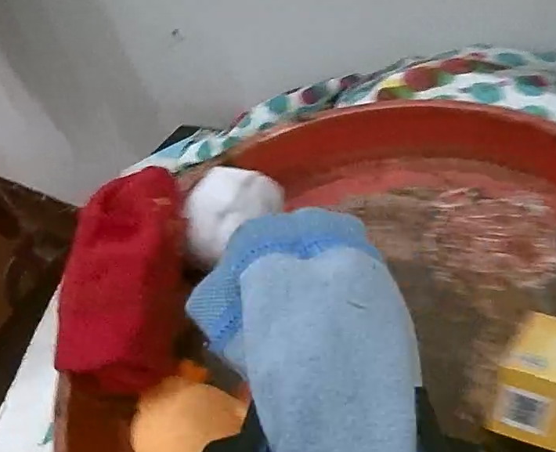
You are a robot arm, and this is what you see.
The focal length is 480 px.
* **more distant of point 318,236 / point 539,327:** Point 539,327
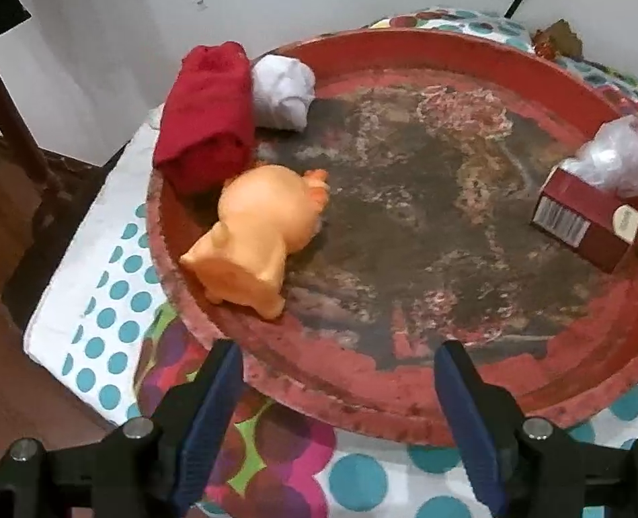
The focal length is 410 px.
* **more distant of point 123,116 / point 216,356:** Point 123,116
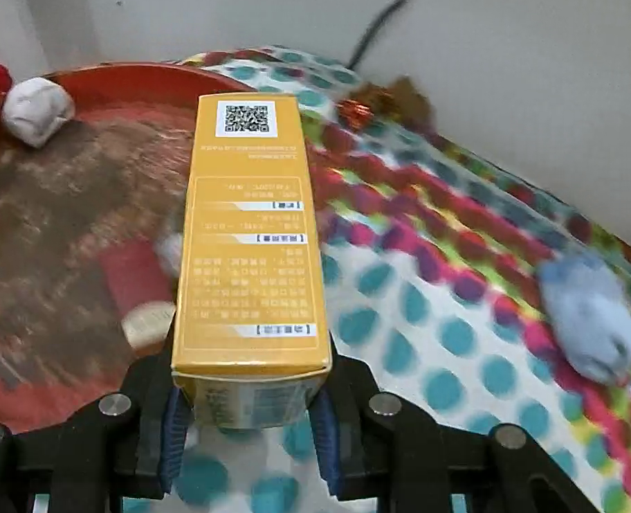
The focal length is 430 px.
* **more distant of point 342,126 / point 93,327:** Point 342,126
